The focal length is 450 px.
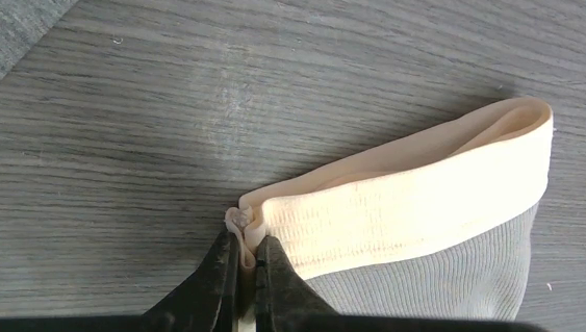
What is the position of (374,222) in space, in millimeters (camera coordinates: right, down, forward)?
(27, 19, 157)

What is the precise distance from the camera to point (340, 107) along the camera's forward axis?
147mm

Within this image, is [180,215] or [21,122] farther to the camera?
[180,215]

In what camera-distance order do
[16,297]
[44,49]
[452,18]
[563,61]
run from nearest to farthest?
[44,49]
[16,297]
[452,18]
[563,61]

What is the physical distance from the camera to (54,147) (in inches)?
4.34

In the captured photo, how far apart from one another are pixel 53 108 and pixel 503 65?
15.2 cm

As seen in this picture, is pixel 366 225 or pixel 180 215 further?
pixel 366 225

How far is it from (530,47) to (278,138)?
0.103 metres

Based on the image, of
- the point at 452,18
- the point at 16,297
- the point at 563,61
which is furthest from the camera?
the point at 563,61

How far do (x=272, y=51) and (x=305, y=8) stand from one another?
1.5cm

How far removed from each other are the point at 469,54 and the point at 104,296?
146mm

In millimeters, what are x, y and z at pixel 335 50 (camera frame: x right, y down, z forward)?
(12, -34, 137)

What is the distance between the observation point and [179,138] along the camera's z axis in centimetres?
12.5

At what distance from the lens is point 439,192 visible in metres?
0.161

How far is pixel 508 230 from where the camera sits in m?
0.204

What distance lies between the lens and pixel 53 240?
0.120 metres

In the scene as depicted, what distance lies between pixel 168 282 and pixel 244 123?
5.9cm

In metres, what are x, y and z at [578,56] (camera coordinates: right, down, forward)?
(0.112, -0.043, 0.190)

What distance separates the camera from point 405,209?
0.522ft

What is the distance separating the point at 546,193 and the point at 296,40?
0.158 meters

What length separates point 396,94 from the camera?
0.155 meters

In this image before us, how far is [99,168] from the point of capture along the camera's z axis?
0.388 feet
